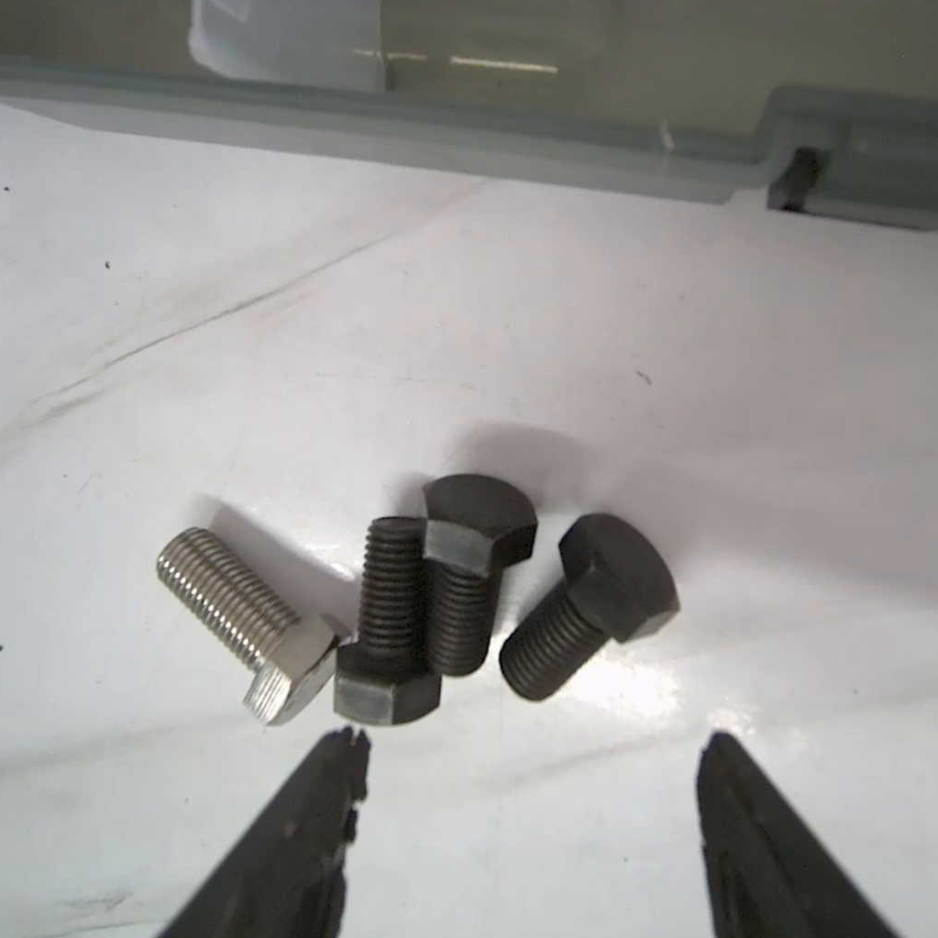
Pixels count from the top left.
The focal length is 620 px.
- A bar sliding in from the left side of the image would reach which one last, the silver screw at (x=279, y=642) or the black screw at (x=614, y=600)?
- The black screw
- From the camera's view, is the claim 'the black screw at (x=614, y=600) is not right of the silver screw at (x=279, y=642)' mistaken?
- Yes
